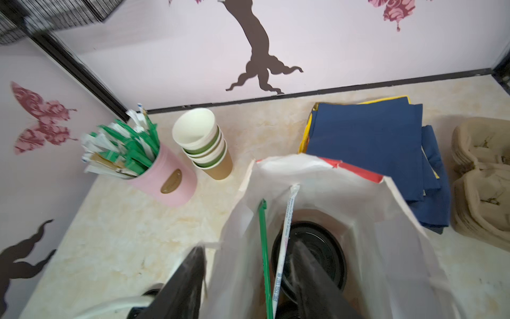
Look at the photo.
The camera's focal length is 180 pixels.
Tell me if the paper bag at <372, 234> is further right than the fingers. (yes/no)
yes
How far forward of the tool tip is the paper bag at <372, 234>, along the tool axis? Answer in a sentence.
Moving straight along its axis, the tool tip reaches the level of the paper bag at <372, 234> after 2.0 inches.
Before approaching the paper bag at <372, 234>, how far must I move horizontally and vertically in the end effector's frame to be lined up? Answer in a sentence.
In the gripper's own frame, pointing the fingers straight at the paper bag at <372, 234> calls for a shift of 4.6 inches to the right and 2.0 inches down.
